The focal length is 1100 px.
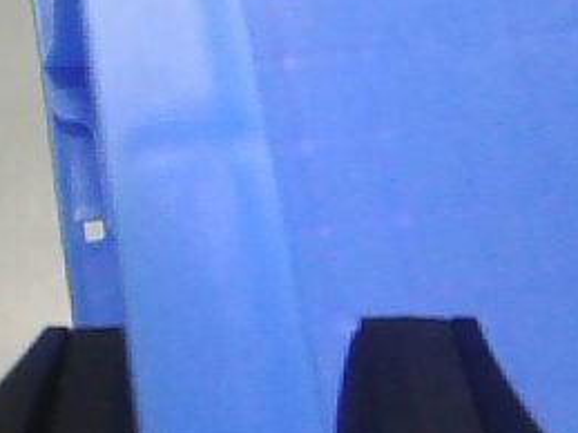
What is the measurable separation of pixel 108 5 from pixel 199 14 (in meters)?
0.011

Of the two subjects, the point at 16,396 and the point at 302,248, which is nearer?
the point at 16,396

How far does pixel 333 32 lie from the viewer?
11.46 inches

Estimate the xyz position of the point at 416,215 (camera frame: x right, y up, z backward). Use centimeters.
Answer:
(3.2, 0.0, -28.0)

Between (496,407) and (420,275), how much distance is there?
165 mm

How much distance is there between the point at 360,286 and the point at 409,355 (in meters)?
0.177

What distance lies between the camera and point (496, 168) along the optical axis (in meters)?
0.284

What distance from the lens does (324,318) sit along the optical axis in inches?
11.24

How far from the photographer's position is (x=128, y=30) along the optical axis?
116 millimetres

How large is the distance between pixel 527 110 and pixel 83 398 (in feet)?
0.699

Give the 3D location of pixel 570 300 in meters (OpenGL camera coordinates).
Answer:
(0.068, -0.020, -0.278)

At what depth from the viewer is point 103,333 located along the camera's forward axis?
107 millimetres

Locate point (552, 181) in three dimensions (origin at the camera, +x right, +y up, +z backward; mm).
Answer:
(67, 9, -286)

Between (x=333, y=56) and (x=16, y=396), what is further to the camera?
(x=333, y=56)

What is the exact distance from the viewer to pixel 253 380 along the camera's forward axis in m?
0.110

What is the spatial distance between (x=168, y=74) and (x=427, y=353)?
42 millimetres

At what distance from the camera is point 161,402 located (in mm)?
100

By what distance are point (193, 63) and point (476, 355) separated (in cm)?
4.4

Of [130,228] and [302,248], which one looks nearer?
[130,228]

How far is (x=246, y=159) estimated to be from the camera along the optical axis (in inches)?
4.59

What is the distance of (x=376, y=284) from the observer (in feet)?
0.893
